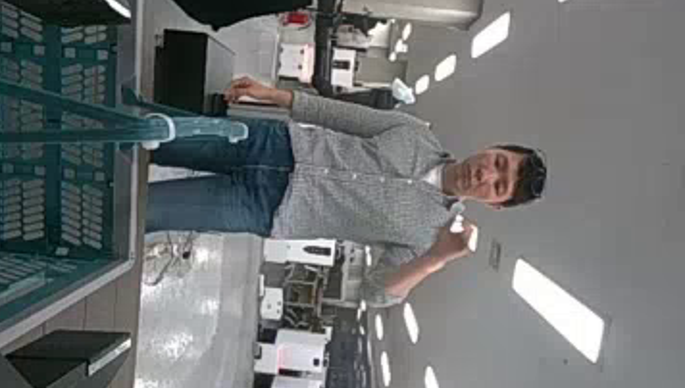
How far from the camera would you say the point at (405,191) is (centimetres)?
about 126.5 centimetres
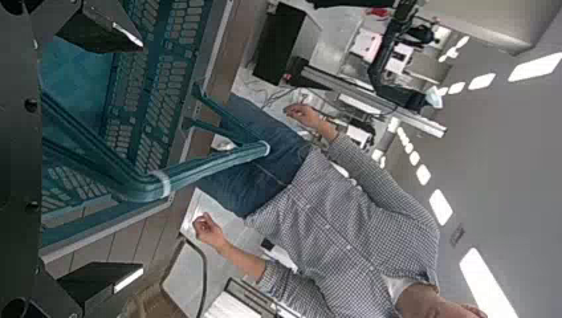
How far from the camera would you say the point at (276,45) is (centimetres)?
about 218.0 centimetres
